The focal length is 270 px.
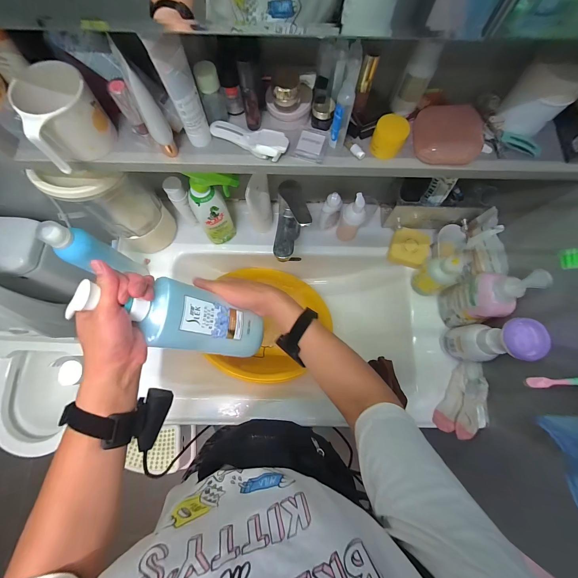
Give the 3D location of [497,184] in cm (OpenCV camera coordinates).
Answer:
(40.8, -20.5, 53.9)

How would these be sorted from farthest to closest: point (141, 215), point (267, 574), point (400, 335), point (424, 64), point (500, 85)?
point (400, 335) > point (141, 215) > point (500, 85) > point (424, 64) > point (267, 574)

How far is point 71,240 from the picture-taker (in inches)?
16.78

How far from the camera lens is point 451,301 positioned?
581 millimetres

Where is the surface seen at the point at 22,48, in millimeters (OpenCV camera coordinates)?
(-301, -272, 311)

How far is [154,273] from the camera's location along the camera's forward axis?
662mm

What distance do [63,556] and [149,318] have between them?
0.751 ft

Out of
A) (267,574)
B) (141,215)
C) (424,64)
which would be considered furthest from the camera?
(141,215)

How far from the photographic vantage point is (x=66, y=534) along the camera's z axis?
0.856 feet

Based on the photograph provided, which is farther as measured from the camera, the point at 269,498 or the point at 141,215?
the point at 141,215

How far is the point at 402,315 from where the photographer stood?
2.099 feet

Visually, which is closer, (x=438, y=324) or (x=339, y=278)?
(x=438, y=324)

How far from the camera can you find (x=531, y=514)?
0.432 m

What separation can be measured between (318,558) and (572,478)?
0.984ft

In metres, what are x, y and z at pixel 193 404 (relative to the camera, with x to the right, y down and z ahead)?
(-0.200, 0.242, 0.575)

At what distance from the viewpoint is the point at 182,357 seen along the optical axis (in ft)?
2.208

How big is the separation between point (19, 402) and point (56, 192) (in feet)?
3.442

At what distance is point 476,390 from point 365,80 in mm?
592

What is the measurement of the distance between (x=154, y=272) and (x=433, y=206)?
63.9cm

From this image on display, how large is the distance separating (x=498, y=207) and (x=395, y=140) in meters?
0.346

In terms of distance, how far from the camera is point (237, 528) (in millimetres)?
252

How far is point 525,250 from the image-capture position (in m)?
0.475
